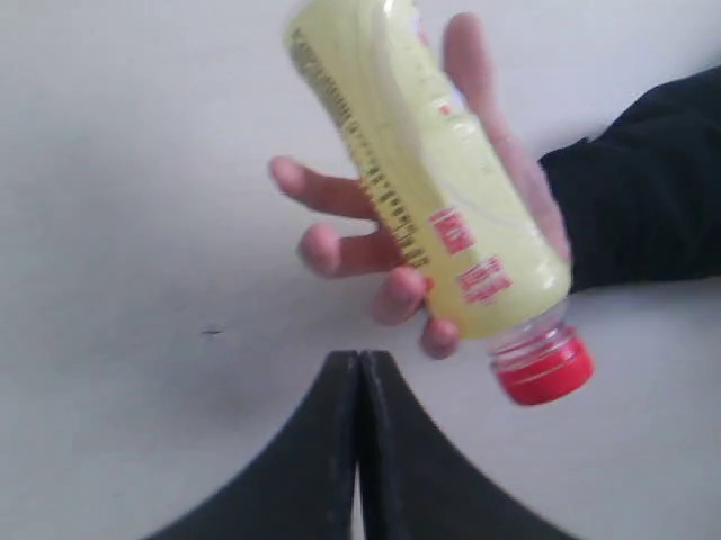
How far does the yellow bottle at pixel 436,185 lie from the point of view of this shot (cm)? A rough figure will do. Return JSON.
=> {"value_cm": 17}
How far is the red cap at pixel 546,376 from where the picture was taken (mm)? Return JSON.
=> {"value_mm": 178}
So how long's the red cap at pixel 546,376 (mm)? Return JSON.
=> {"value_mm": 29}
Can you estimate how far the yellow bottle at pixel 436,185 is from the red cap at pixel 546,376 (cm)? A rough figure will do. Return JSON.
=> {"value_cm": 7}
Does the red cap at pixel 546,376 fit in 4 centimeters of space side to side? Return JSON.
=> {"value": true}
